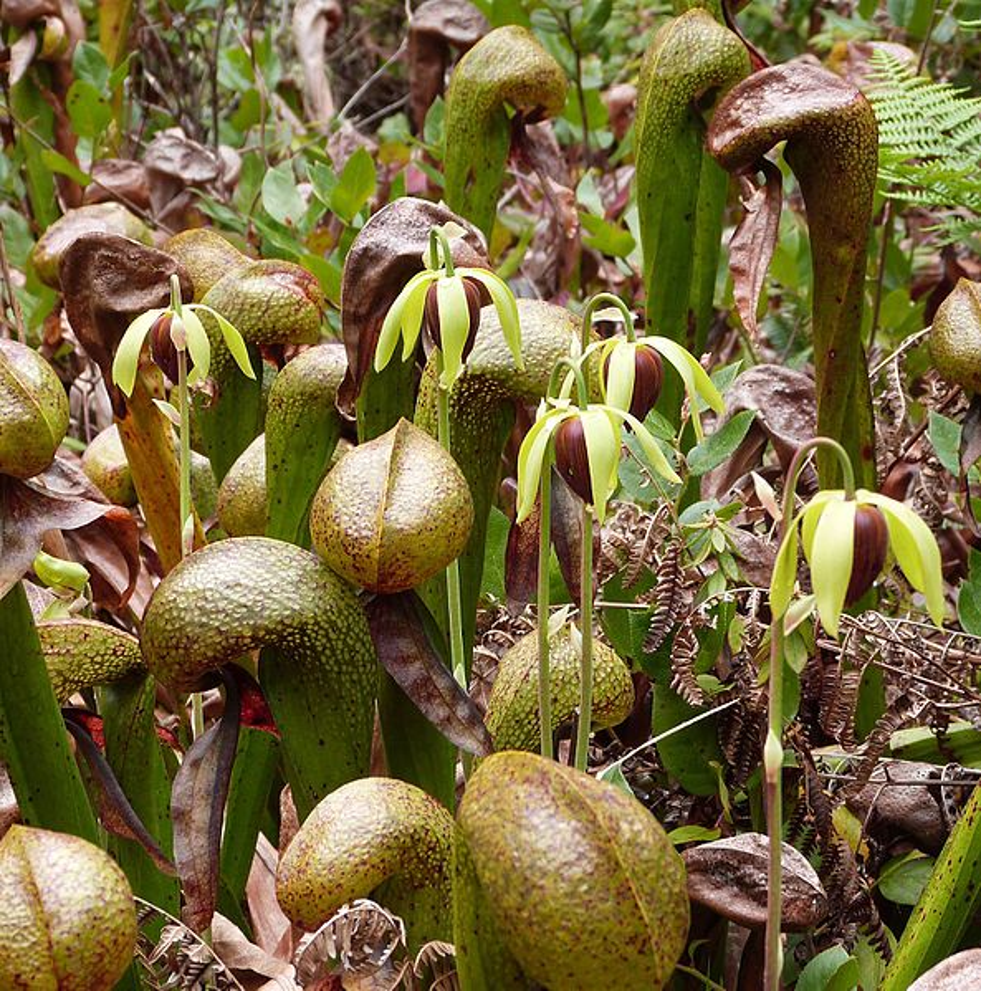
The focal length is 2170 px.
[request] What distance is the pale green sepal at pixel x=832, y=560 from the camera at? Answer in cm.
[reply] It's 72.3 cm away.
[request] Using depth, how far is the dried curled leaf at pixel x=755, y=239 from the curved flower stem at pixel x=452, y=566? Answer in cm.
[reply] I'd say 27.7 cm.
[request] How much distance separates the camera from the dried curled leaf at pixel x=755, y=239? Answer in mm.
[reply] The dried curled leaf at pixel x=755, y=239 sits about 1142 mm away.
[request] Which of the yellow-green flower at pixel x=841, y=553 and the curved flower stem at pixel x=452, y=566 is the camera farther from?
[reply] The curved flower stem is further away.
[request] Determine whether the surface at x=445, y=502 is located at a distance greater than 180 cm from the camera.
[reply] no
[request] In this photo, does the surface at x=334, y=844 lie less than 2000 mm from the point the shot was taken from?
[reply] yes
